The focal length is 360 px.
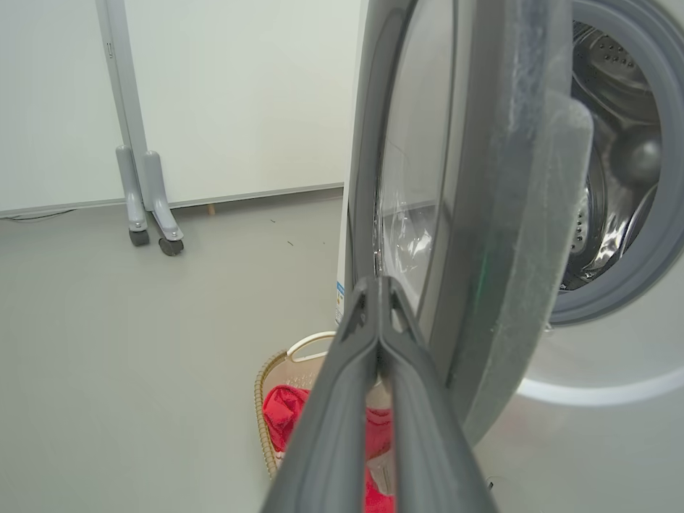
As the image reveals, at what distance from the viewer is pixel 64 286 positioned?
92.3 centimetres

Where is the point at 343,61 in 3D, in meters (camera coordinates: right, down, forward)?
(0.004, -0.615, 1.161)

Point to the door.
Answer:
(481, 213)

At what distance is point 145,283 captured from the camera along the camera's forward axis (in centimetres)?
96.2

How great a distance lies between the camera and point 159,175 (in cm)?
106.7

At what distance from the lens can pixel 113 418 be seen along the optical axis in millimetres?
594

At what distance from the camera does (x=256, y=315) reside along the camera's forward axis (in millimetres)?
861

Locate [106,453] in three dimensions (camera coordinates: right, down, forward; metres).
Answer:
(-0.366, 0.306, 0.538)

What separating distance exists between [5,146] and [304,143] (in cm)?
80.6

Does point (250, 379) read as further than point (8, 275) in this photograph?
No

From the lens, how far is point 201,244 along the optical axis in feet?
3.825

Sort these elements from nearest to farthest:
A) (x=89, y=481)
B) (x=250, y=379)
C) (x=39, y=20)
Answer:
(x=89, y=481), (x=250, y=379), (x=39, y=20)

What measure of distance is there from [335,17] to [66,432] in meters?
1.210

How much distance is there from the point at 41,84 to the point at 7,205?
359 millimetres

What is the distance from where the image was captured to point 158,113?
3.327ft

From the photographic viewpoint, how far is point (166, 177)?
108.6 centimetres

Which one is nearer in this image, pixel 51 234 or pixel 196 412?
pixel 196 412

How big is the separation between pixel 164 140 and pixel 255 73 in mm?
321
